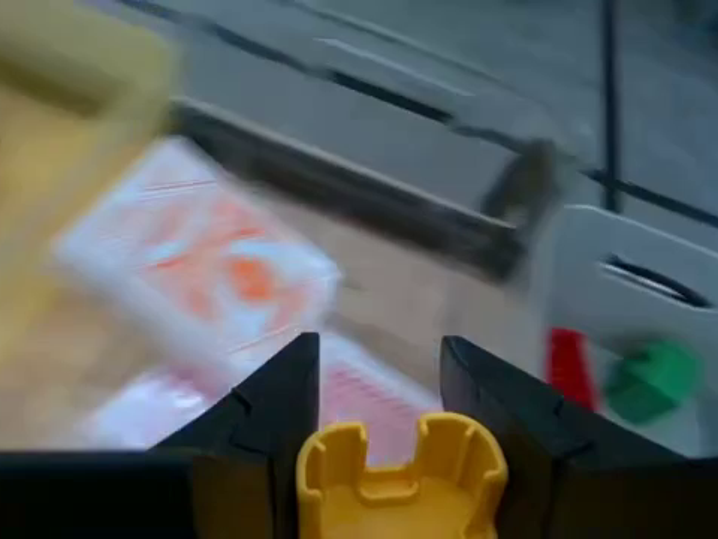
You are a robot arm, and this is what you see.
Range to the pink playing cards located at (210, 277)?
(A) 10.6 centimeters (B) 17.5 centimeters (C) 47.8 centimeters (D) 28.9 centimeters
B
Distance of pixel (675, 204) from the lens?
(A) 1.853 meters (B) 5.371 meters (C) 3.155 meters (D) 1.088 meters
A
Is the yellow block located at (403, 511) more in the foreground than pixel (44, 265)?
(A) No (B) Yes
B
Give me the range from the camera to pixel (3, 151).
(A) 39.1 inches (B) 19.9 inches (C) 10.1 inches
C
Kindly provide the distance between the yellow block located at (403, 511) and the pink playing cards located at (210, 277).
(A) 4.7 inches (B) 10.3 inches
A
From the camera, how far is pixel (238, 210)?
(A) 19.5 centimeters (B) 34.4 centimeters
A
